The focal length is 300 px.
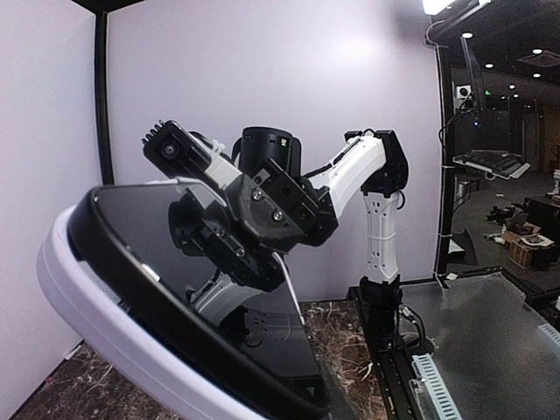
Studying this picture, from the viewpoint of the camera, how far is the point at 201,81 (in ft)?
2.52

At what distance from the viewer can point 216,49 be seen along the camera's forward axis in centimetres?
74.2

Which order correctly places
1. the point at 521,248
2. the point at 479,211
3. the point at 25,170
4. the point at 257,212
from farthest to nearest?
the point at 479,211 > the point at 521,248 > the point at 25,170 > the point at 257,212

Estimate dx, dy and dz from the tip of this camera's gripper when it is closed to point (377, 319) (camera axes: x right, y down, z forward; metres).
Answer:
(0.238, 0.197, 0.541)

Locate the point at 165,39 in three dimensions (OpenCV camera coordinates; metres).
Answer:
(-0.314, -0.500, 0.744)

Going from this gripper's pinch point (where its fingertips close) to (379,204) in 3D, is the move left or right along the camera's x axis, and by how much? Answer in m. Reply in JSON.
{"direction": "right", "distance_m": 0.197}

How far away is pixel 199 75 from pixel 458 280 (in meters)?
1.00

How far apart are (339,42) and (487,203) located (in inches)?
172.16

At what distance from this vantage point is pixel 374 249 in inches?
22.72

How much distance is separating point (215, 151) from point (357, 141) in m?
0.29

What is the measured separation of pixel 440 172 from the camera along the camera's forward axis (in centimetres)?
76.8

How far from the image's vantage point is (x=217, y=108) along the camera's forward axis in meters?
0.79

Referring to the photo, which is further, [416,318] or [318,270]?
[318,270]

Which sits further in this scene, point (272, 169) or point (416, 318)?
point (416, 318)

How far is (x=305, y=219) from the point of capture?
0.799ft

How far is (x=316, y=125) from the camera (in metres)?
0.77

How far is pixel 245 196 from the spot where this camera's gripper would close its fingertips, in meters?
0.13

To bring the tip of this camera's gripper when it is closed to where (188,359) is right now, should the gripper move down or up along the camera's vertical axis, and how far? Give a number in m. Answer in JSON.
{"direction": "up", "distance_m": 0.026}

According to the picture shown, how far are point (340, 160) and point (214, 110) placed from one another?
1.569 ft

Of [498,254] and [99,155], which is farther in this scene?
[498,254]

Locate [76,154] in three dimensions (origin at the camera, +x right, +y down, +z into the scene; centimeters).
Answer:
(-55.0, -15.8, 70.9)

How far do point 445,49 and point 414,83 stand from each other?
150mm

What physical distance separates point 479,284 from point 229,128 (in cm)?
88.8

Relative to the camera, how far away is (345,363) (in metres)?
0.56

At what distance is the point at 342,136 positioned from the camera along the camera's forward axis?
0.77 meters

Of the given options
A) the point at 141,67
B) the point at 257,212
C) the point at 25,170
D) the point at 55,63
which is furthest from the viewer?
the point at 141,67

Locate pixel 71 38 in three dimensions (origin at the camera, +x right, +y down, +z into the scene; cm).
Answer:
(-57.5, -48.9, 62.4)
